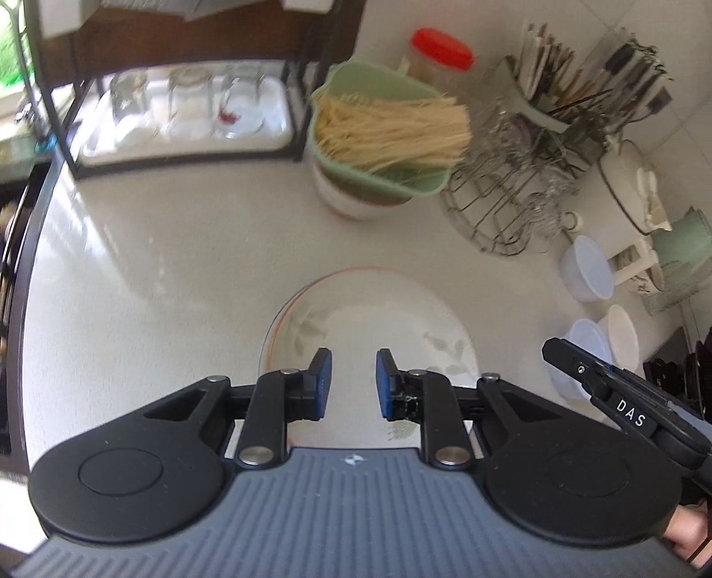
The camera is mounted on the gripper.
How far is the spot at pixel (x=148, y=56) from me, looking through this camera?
258 millimeters
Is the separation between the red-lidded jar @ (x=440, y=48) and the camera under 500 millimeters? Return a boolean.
True
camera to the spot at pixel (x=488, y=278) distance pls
412 millimeters
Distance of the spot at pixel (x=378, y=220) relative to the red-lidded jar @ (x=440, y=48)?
251 millimeters
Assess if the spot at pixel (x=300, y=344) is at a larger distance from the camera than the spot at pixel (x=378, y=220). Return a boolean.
False
